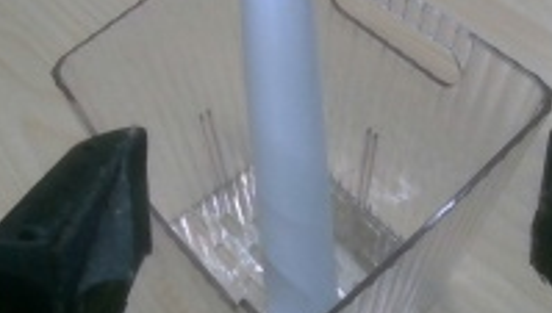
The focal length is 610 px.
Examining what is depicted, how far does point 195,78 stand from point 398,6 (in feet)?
0.255

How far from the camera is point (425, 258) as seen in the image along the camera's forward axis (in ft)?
0.499

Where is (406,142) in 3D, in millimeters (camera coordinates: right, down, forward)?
(44, -5, 204)

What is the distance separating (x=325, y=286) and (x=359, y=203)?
0.070m

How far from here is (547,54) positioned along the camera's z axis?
30.1cm

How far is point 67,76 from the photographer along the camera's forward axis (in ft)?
0.567

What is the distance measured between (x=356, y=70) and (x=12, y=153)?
171 mm

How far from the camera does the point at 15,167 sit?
278mm

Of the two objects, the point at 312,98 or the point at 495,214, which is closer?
the point at 312,98

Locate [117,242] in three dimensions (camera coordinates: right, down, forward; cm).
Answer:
(-2.2, 1.2, 8.5)

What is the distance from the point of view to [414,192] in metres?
0.219

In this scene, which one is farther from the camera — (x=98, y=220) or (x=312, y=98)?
(x=312, y=98)

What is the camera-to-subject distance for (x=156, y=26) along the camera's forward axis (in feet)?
0.609

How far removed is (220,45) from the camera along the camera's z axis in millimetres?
210

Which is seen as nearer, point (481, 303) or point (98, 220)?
point (98, 220)

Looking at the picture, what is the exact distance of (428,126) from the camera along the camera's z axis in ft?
0.621

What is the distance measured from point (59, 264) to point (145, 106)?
0.461 feet
